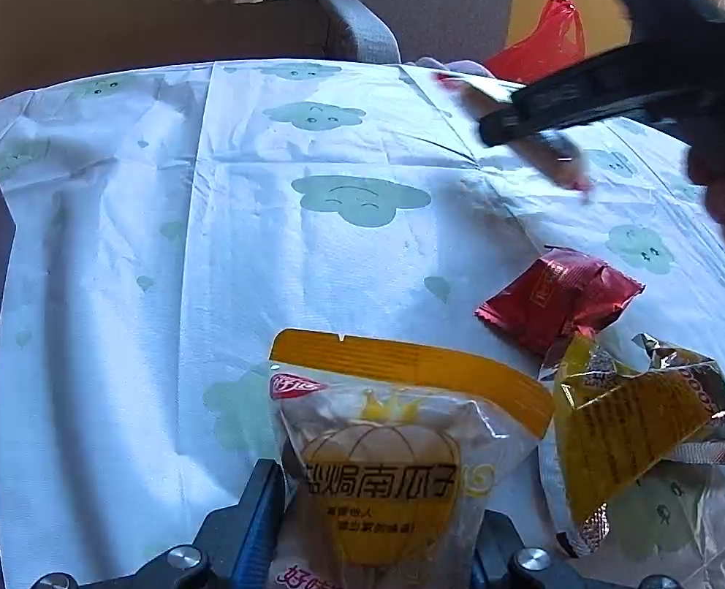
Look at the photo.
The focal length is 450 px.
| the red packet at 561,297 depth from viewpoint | 16.8 centimeters |
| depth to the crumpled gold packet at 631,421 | 11.3 centimeters |
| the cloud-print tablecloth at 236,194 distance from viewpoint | 21.1 centimeters |
